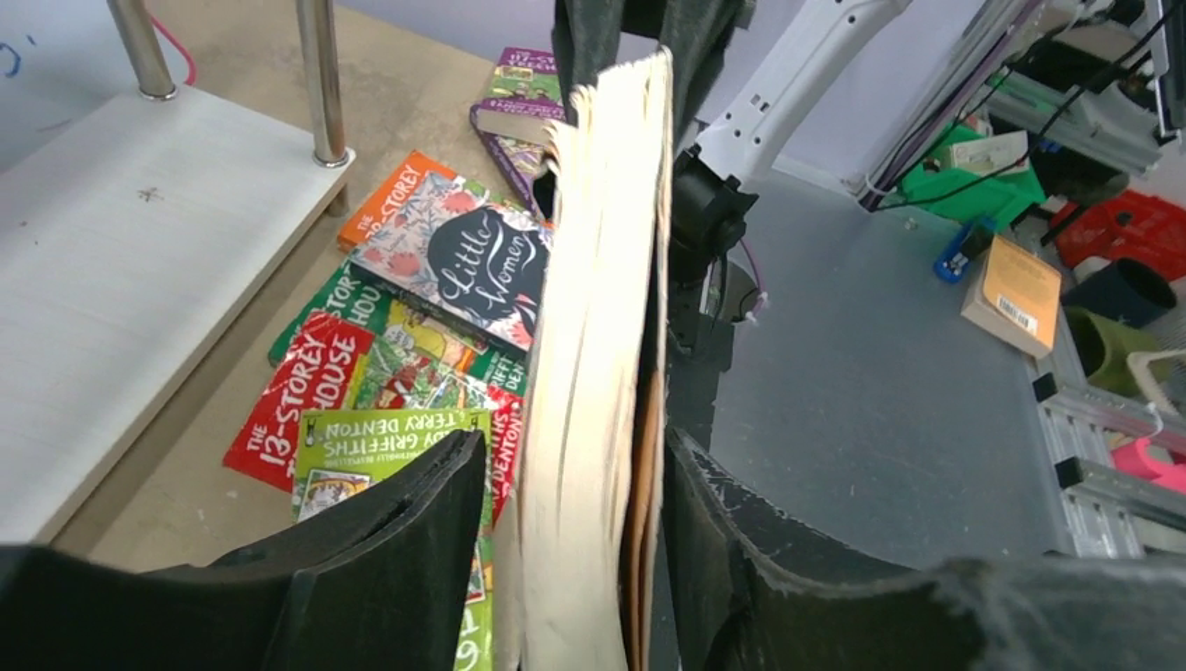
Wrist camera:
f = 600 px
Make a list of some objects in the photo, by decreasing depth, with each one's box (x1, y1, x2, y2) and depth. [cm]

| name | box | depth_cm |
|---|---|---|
| red plastic bin | [1050, 190, 1186, 281] | 240.3 |
| olive green mug | [1064, 308, 1172, 397] | 191.5 |
| green plastic bin | [899, 124, 1046, 231] | 84.9 |
| orange book | [961, 236, 1062, 358] | 76.3 |
| purple book | [470, 105, 544, 217] | 65.0 |
| orange book | [337, 151, 457, 252] | 59.7 |
| green book | [269, 263, 526, 397] | 51.0 |
| red book | [490, 386, 523, 523] | 46.7 |
| red book | [222, 312, 375, 492] | 45.1 |
| white metal shelf | [0, 0, 354, 544] | 44.2 |
| green book | [292, 410, 494, 671] | 41.0 |

